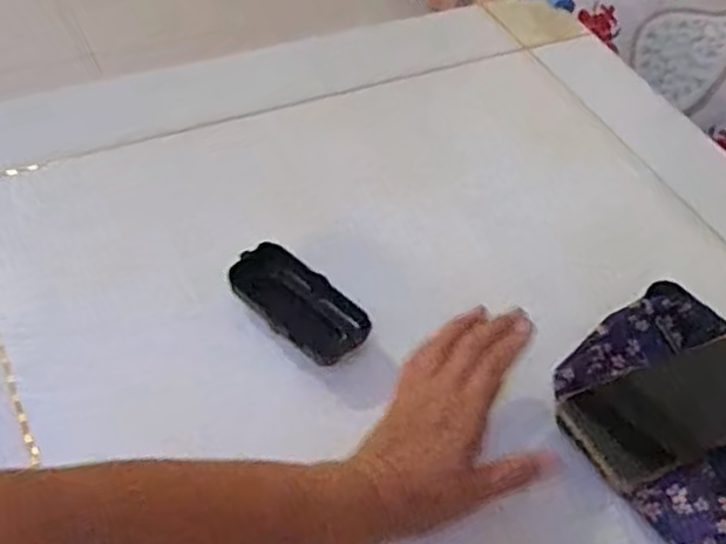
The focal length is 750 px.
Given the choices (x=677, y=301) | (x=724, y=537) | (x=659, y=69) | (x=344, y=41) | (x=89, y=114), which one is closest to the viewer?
(x=724, y=537)

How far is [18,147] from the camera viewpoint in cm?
71.0

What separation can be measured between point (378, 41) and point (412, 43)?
0.118ft

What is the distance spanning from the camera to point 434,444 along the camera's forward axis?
1.465 feet

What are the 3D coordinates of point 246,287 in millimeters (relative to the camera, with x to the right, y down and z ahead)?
(-84, 11, 549)

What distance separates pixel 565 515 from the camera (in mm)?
481

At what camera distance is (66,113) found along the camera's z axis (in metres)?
0.692

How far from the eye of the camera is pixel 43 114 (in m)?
0.692

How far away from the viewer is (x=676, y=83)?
3.409ft

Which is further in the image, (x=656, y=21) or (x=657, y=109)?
(x=656, y=21)

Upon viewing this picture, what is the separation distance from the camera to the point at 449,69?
77.8 centimetres

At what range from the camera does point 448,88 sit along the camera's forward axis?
0.762m

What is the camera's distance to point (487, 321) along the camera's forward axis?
0.503 metres

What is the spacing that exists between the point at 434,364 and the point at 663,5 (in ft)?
2.722

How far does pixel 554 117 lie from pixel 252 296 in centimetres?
39.0

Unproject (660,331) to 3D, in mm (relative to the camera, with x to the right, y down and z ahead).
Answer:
(226, 45, 562)

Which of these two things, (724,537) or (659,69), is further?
(659,69)

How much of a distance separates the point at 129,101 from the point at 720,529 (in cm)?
58.0

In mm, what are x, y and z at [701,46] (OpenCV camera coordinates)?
(470, -313, 1026)

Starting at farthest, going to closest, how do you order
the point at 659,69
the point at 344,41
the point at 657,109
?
the point at 659,69 > the point at 657,109 > the point at 344,41

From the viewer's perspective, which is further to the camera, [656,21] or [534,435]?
[656,21]

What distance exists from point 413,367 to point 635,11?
0.826 meters

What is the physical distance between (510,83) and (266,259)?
1.207 feet
